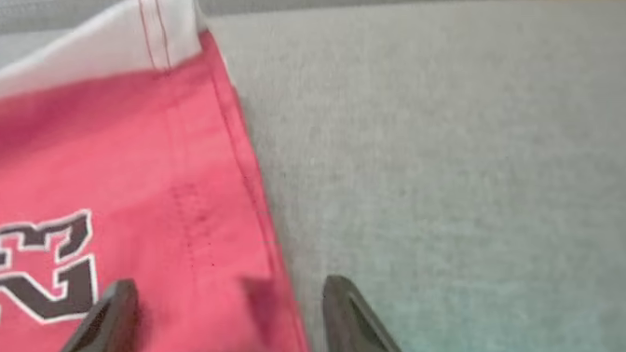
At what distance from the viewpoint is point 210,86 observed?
152 mm

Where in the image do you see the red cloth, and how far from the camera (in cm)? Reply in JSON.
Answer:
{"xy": [203, 292], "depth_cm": 9.3}

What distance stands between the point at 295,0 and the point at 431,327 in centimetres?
34.4

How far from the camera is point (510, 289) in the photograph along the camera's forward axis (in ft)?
0.352

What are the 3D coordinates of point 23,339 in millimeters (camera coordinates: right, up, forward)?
(-61, -34, 84)

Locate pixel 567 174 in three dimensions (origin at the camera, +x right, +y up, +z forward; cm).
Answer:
(6.6, -0.1, 13.7)

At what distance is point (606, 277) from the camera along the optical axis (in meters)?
0.110

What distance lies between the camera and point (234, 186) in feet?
0.381

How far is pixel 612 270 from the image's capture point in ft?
0.367

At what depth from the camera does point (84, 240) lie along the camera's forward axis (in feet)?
0.346

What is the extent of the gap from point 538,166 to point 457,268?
0.149ft

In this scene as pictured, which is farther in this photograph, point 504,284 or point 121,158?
point 121,158

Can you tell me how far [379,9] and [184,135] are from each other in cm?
13.9

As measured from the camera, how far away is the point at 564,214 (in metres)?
0.125

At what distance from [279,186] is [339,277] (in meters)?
0.039

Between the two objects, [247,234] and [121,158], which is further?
[121,158]

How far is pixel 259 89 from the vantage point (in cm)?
17.8

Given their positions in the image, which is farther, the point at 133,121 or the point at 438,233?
the point at 133,121
